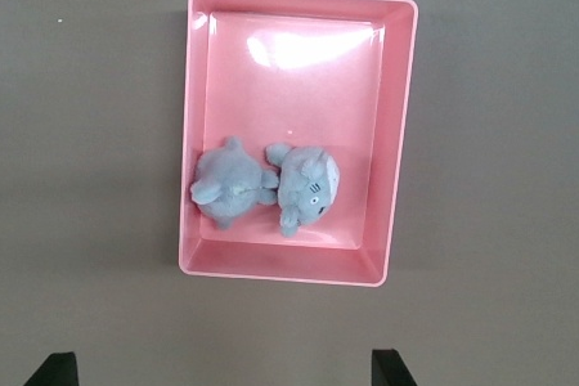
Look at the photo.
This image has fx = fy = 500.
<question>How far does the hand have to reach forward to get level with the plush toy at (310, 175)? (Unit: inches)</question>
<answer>16.3</answer>
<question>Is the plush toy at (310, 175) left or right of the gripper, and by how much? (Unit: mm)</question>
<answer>76 right</answer>
